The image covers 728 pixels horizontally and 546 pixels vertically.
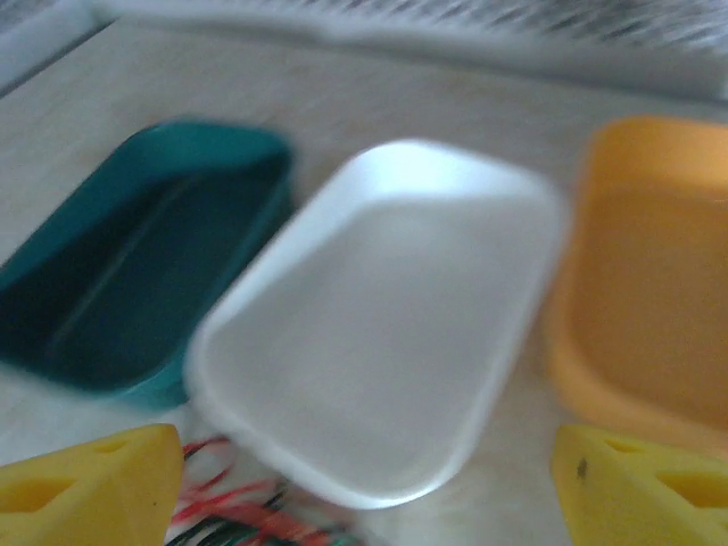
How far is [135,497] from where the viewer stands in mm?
76

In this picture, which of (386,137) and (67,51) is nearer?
(386,137)

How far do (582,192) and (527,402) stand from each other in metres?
0.143

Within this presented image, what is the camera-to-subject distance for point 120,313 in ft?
1.157

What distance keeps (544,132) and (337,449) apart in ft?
1.160

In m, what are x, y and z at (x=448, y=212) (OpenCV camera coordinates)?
(0.072, -0.056, 0.381)

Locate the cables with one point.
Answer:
[245,518]

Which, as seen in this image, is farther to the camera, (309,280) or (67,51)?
(67,51)

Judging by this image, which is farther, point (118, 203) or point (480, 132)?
point (480, 132)

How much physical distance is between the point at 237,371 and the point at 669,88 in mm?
511

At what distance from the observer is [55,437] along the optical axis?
299mm

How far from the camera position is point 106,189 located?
37.3 centimetres

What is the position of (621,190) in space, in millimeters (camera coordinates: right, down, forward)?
(215, -73, 371)

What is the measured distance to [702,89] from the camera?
0.454m

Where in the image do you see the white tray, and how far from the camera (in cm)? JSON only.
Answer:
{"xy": [387, 330], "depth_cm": 32.1}

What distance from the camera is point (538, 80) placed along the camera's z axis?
49.5cm

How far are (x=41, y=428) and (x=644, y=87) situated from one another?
62.9 cm

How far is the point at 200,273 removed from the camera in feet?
1.207

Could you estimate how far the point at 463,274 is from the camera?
13.45 inches
